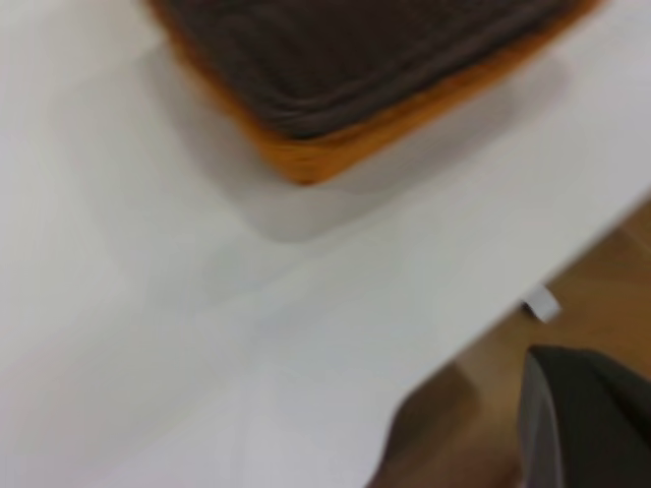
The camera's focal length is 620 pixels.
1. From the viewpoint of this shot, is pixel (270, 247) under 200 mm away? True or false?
false
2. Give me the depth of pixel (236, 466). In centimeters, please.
I'd say 34.9 cm.
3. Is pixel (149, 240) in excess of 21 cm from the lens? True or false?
true
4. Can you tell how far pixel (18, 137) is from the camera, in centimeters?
Estimated at 41.6 cm.
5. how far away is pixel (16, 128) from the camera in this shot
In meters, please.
It's 0.418 m away.
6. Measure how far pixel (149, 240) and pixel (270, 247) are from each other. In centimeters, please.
Around 7.7 cm.
